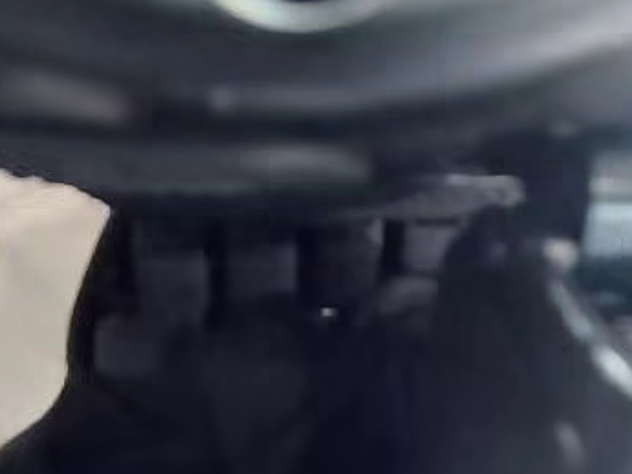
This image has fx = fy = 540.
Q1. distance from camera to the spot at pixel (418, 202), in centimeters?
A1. Around 7.2 cm.

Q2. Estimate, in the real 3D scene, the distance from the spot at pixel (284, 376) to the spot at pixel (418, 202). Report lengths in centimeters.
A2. I'd say 3.0 cm.

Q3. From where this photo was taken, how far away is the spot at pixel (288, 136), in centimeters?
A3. 5.3 cm or so.

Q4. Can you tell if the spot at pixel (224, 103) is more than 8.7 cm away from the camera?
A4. Nope.

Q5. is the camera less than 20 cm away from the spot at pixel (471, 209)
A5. Yep.

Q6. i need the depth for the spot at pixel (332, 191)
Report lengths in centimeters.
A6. About 6.9 cm from the camera.

